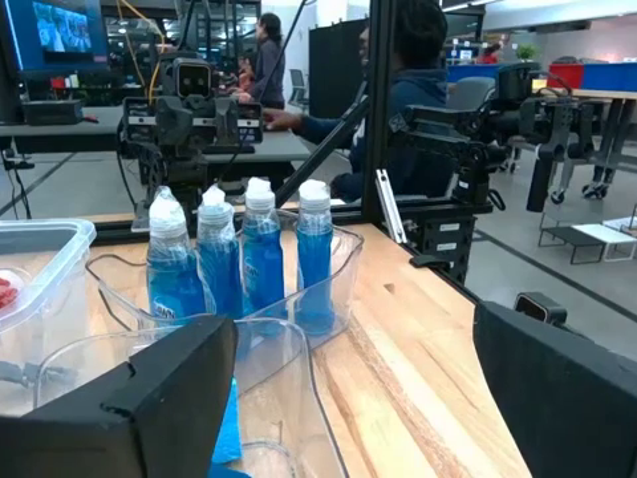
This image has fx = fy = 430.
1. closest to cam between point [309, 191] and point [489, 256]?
point [309, 191]
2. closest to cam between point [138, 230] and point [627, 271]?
point [138, 230]
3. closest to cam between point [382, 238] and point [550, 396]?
point [550, 396]
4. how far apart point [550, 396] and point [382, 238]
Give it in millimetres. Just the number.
693
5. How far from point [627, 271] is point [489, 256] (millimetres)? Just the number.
792
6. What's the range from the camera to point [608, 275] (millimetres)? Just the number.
2564
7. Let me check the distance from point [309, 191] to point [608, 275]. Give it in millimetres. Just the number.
2763
